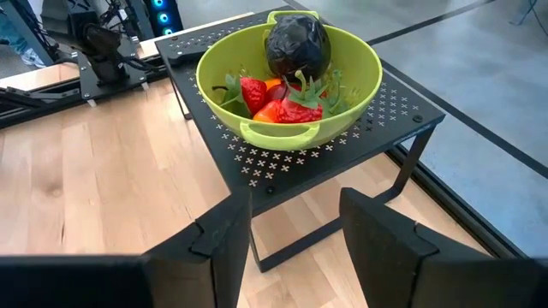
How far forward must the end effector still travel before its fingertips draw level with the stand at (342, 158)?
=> 14.1 cm
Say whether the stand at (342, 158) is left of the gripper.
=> Nope
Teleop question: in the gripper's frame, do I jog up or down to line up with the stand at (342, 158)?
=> Down
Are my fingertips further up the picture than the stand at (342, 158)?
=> Nope
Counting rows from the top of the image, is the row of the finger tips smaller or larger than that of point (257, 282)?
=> Smaller
